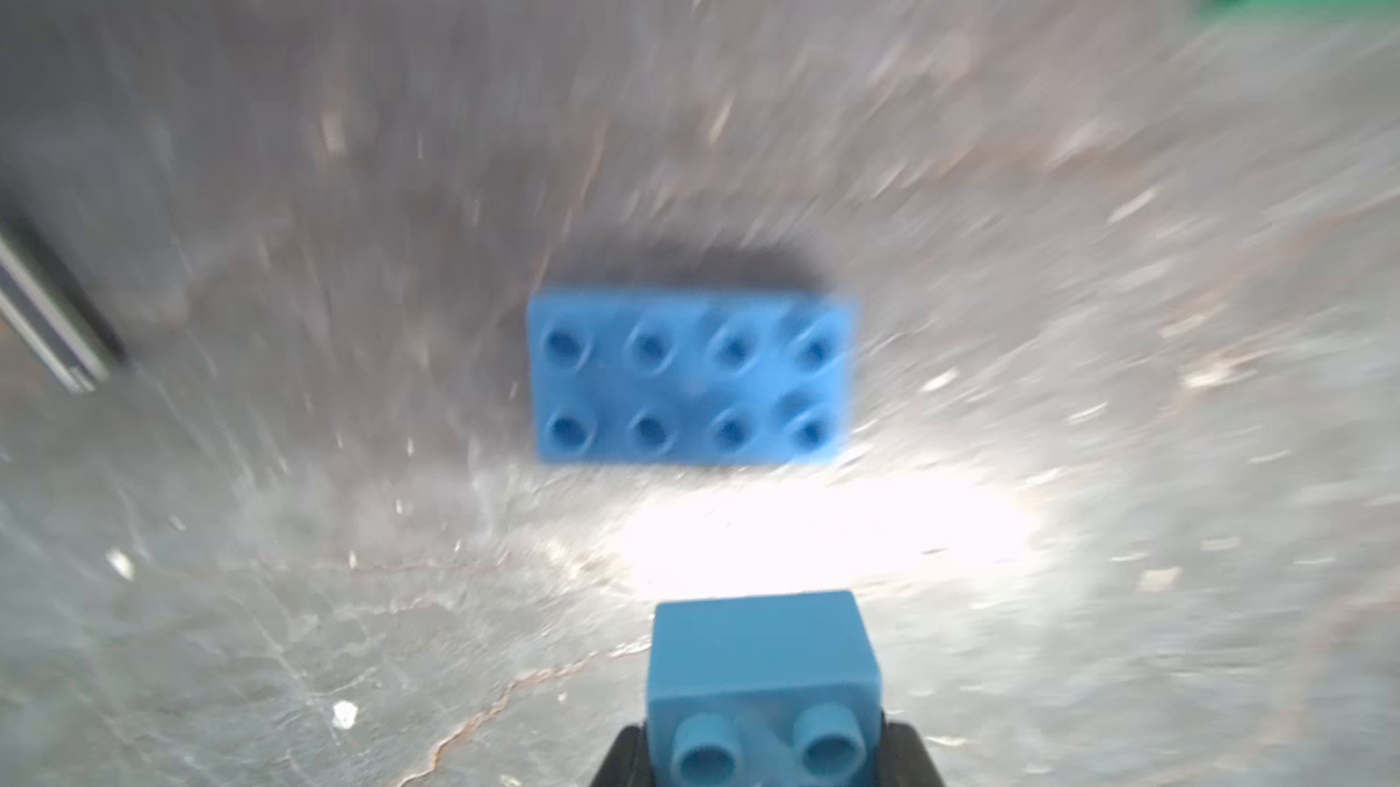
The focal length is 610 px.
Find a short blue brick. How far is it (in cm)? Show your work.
Pixel: (765, 685)
Opposite edges: (650, 746), (880, 730)
Size in pixels = √((880 - 650)² + (746 - 730)²) = 231 px
Real size ≈ 3.1 cm
Distance from the camera = focal length · real size / size in pixels = 610 · 3.1 / 231 = 8.2 cm
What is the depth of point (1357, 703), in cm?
19.4
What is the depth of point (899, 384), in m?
0.149
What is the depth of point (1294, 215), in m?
0.148
